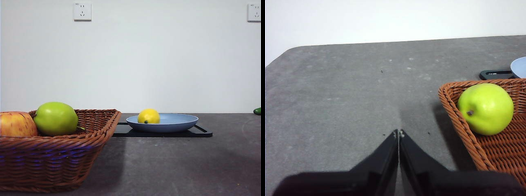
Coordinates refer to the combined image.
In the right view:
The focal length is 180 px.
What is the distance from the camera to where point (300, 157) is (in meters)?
0.268

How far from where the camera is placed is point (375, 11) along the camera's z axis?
0.674 m

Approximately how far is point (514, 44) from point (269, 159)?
800 millimetres

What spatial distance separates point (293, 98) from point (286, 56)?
1.007 feet

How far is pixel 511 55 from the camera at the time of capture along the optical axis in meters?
0.596

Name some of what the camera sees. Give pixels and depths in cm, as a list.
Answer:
- brown wicker basket (497, 151): 25.2 cm
- green apple (485, 108): 23.6 cm

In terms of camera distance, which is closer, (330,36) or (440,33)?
(330,36)

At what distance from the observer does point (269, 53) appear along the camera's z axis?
70.3 centimetres

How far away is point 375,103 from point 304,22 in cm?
49.3

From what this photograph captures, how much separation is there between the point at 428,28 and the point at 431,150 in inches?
22.97

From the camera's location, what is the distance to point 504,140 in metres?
0.269

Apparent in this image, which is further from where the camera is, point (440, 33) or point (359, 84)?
point (440, 33)

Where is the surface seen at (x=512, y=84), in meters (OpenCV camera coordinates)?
(0.193, -0.024, 0.314)

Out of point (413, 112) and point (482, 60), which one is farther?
point (482, 60)

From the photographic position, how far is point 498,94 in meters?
0.246

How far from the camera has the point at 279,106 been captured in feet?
1.235

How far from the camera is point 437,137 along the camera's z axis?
11.68 inches

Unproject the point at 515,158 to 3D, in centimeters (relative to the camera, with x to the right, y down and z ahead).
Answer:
(15.2, 7.8, 24.3)
